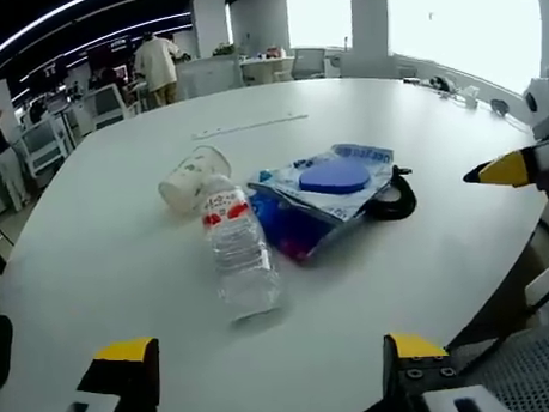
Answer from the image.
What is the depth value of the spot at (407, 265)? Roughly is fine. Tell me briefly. The distance between the lens and the spot at (407, 265) is 229 mm.
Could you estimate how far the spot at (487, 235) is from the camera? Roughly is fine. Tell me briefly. From the viewpoint of this photo, the spot at (487, 235) is 249 mm away.
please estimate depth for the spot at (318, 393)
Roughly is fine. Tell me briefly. Along the camera's viewing axis, the spot at (318, 393) is 142 mm out.
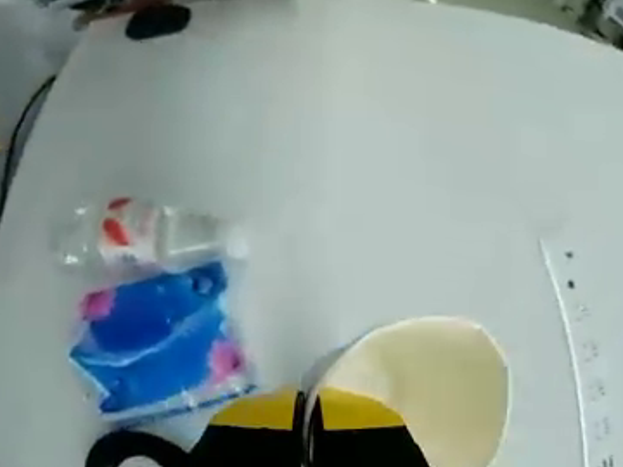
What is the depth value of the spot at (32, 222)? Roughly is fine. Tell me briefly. The distance between the lens and the spot at (32, 222) is 299 mm.
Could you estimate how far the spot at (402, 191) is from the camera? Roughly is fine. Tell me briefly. From the viewpoint of this photo, the spot at (402, 191) is 337 mm away.
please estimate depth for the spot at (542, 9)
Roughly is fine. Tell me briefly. Along the camera's viewing axis, the spot at (542, 9) is 2225 mm out.
